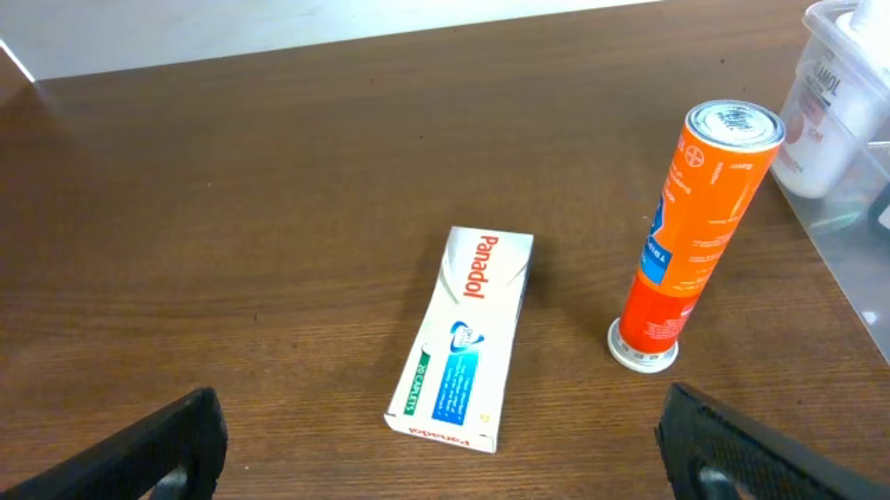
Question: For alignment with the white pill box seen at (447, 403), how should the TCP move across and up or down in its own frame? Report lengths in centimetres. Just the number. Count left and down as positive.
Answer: [-0.1, 7.9]

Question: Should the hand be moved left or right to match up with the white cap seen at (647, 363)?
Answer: right

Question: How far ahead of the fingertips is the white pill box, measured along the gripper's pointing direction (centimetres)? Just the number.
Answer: 8.2

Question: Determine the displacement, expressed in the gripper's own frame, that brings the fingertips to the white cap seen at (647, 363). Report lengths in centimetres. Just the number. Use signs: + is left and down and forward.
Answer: [-10.2, 7.8, 10.9]

